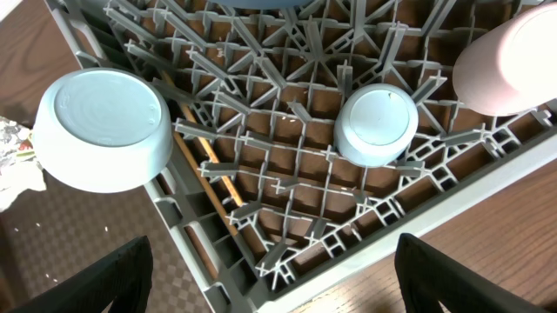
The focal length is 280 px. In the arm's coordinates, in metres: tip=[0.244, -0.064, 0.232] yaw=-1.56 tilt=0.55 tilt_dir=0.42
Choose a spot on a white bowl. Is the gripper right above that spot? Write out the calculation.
White bowl: at (103, 129)
Spot straight below the gripper: (326, 201)
Offset right in the image ~ -0.170 m
Offset up in the image ~ 0.066 m
Image right, in the arm's axes = (cos(yaw), sin(yaw)) = (cos(-1.56), sin(-1.56)) = (0.011, -1.000)
Image up, in the arm's axes = (-sin(yaw), cos(yaw)) = (1.000, 0.011)
Move = offset right * image right + offset up * image up = -0.170 * (0.011, -1.000) + 0.066 * (1.000, 0.011) = (0.064, 0.171) m
Target = tip + move = (0.244, -0.064) + (0.064, 0.171) = (0.308, 0.107) m
Length of the move = sqrt(0.064**2 + 0.171**2) = 0.183 m
Lined up (within 0.02 m)? 0.183 >= 0.02, so no
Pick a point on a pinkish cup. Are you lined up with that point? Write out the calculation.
Pinkish cup: at (506, 66)
Spot straight below the gripper: (326, 201)
Offset right in the image ~ 0.125 m
Offset up in the image ~ 0.099 m
Image right, in the arm's axes = (cos(yaw), sin(yaw)) = (cos(-1.56), sin(-1.56)) = (0.011, -1.000)
Image up, in the arm's axes = (-sin(yaw), cos(yaw)) = (1.000, 0.011)
Move = offset right * image right + offset up * image up = 0.125 * (0.011, -1.000) + 0.099 * (1.000, 0.011) = (0.100, -0.124) m
Target = tip + move = (0.244, -0.064) + (0.100, -0.124) = (0.344, -0.188) m
Length of the move = sqrt(0.100**2 + (-0.124)**2) = 0.159 m
Lined up (within 0.02 m)? 0.159 >= 0.02, so no
